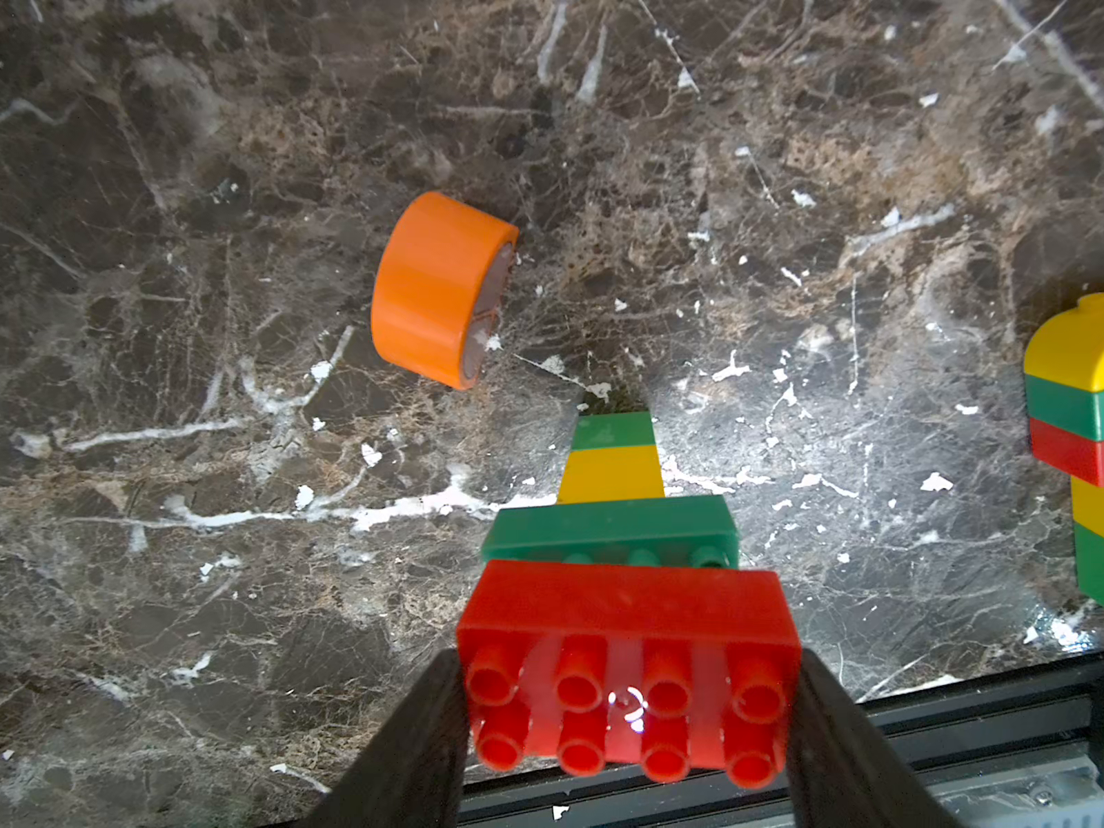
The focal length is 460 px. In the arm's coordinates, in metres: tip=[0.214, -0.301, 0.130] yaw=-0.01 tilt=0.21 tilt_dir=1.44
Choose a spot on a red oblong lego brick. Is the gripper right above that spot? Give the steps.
Red oblong lego brick: at (627, 623)
Where the gripper would land: (622, 677)
Gap right in the picture: about 0.001 m
Gap up in the picture: about 0.016 m
Picture right, in the arm's axes = (cos(yaw), sin(yaw)) = (cos(-0.01), sin(-0.01)) = (1.000, -0.010)
Picture up, in the arm's axes = (-sin(yaw), cos(yaw)) = (0.010, 1.000)
Move = gap right * picture right + gap up * picture up = 0.001 * (1.000, -0.010) + 0.016 * (0.010, 1.000) = (0.001, 0.016) m
New position = tip + move = (0.214, -0.301) + (0.001, 0.016) = (0.215, -0.285) m
Distance to move = sqrt(0.001^2 + 0.016^2) = 0.016 m
Lined up (within 0.02 m)? 0.016 < 0.02, so yes
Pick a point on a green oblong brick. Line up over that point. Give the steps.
Green oblong brick: at (611, 527)
Where the gripper would land: (622, 677)
Gap right in the picture: about -0.002 m
Gap up in the picture: about 0.019 m
Picture right, in the arm's axes = (cos(yaw), sin(yaw)) = (cos(-0.01), sin(-0.01)) = (1.000, -0.010)
Picture up, in the arm's axes = (-sin(yaw), cos(yaw)) = (0.010, 1.000)
Move = gap right * picture right + gap up * picture up = -0.002 * (1.000, -0.010) + 0.019 * (0.010, 1.000) = (-0.002, 0.019) m
New position = tip + move = (0.214, -0.301) + (-0.002, 0.019) = (0.212, -0.282) m
Distance to move = sqrt((-0.002)^2 + 0.019^2) = 0.019 m
Lined up before moving (within 0.02 m)? 0.019 < 0.02, so yes
